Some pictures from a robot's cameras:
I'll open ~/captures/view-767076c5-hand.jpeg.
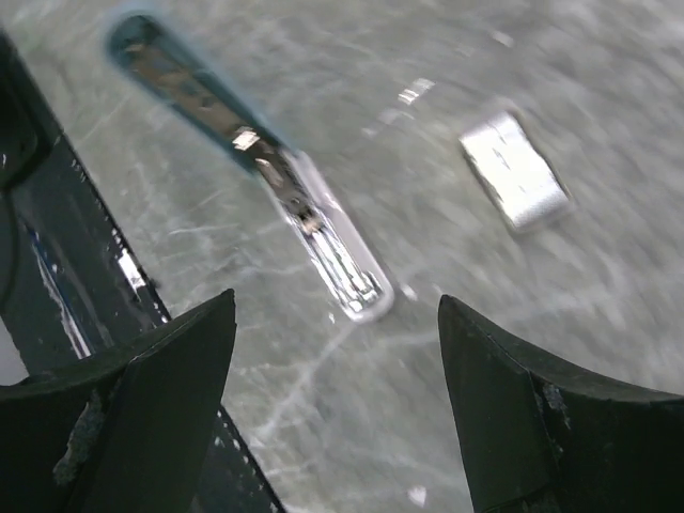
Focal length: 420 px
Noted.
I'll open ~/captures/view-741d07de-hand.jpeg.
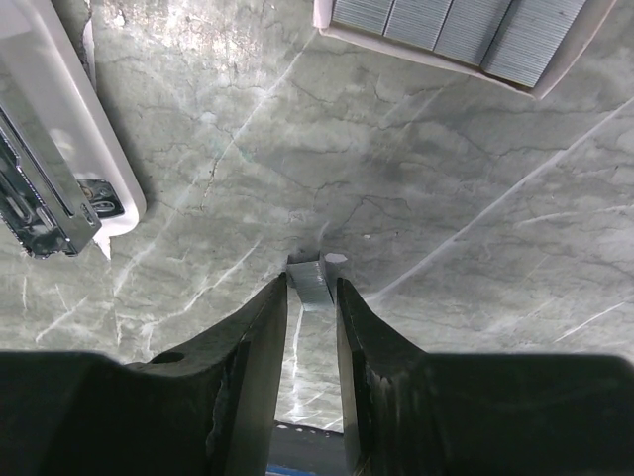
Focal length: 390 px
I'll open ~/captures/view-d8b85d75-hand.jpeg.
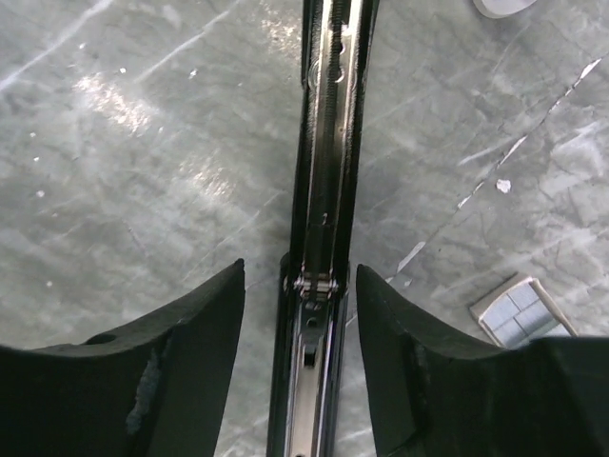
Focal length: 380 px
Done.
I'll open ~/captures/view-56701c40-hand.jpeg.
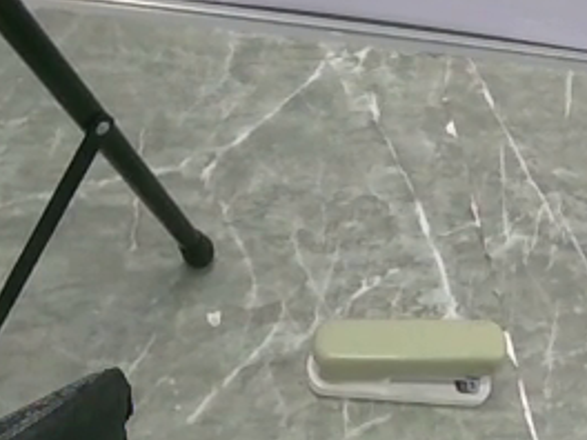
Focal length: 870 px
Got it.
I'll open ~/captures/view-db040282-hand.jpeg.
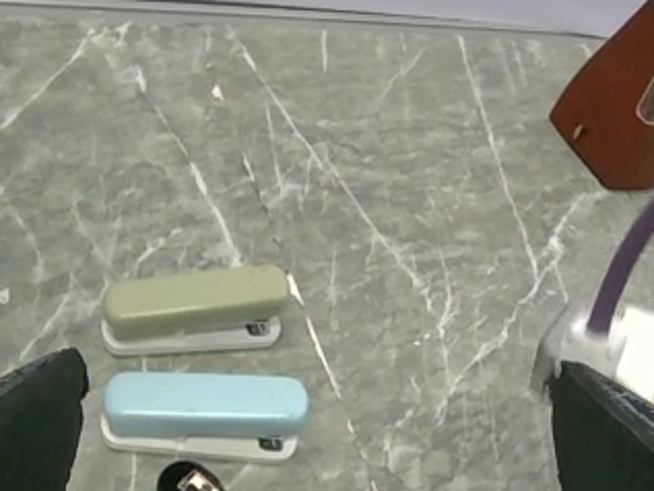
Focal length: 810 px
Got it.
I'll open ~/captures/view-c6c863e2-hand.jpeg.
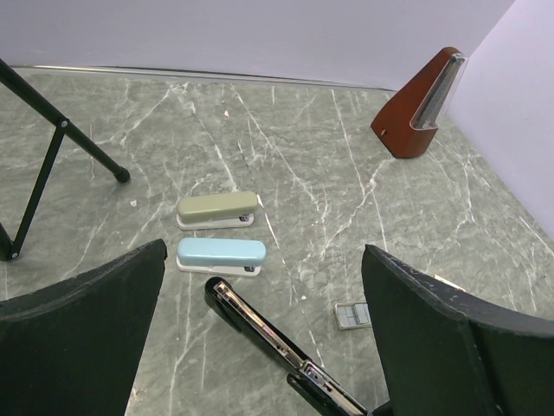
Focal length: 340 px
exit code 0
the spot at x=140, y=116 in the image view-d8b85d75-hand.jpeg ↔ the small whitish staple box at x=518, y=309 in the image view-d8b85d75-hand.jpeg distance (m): 0.191
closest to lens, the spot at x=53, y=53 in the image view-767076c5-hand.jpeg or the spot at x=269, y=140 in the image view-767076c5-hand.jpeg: spot at x=269, y=140 in the image view-767076c5-hand.jpeg
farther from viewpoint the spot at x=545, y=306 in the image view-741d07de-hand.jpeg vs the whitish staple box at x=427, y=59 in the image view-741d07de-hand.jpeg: spot at x=545, y=306 in the image view-741d07de-hand.jpeg
